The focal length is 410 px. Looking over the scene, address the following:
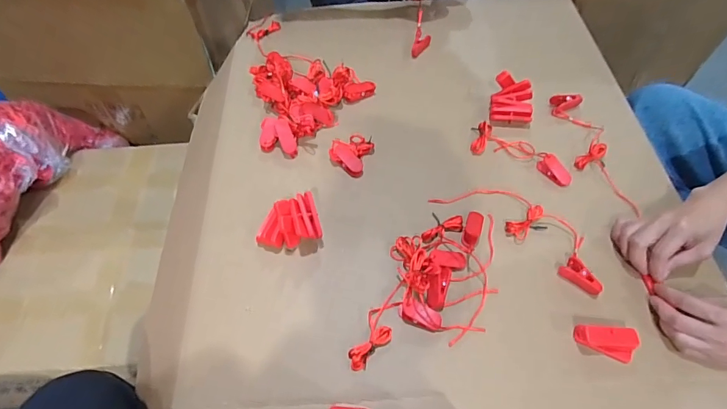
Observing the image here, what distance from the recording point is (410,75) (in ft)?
2.214

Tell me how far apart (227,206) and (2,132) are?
0.511 meters

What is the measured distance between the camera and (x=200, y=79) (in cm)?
89.5

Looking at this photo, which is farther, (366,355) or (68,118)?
(68,118)

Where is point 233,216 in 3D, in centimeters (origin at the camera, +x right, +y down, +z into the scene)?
(-17.2, 1.6, 53.8)

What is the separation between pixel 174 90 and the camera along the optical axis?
0.881m

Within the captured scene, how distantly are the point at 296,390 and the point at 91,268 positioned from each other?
484 mm

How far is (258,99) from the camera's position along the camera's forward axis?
0.657 meters

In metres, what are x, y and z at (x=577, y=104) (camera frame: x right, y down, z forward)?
(0.330, -0.153, 0.627)

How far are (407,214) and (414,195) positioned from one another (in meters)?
0.031

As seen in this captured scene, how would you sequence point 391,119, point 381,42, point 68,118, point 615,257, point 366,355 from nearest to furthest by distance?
point 366,355
point 615,257
point 391,119
point 381,42
point 68,118

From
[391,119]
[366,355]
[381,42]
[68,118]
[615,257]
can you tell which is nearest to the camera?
[366,355]

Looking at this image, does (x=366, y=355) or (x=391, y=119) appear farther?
(x=391, y=119)

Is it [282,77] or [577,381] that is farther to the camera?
[282,77]

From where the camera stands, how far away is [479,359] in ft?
1.483

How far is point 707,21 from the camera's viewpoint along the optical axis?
2.616 ft

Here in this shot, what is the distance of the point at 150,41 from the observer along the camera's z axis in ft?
2.715

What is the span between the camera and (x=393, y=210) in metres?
0.546

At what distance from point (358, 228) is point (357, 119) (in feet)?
0.605

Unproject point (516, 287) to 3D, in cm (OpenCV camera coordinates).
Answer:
(18.3, 9.9, 48.7)

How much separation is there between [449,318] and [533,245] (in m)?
0.150

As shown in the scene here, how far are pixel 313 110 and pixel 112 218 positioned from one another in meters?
0.439

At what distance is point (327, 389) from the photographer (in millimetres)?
435
